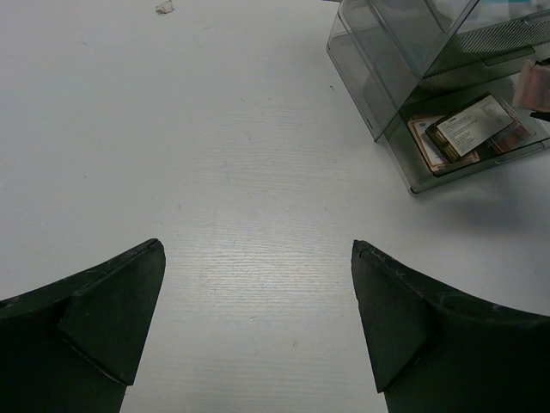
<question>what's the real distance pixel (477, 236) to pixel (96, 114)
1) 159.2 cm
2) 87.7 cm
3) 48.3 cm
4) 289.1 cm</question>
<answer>3) 48.3 cm</answer>
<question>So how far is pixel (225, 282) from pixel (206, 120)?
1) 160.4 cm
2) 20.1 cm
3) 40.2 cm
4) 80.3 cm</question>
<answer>2) 20.1 cm</answer>
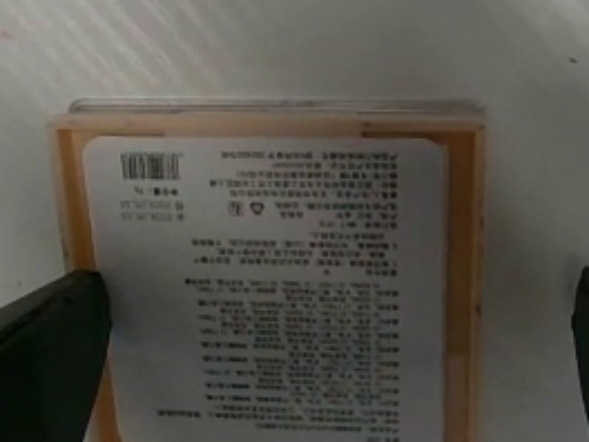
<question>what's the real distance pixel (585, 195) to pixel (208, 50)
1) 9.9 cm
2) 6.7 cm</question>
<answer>2) 6.7 cm</answer>
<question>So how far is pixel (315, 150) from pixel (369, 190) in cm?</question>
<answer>1.1 cm</answer>
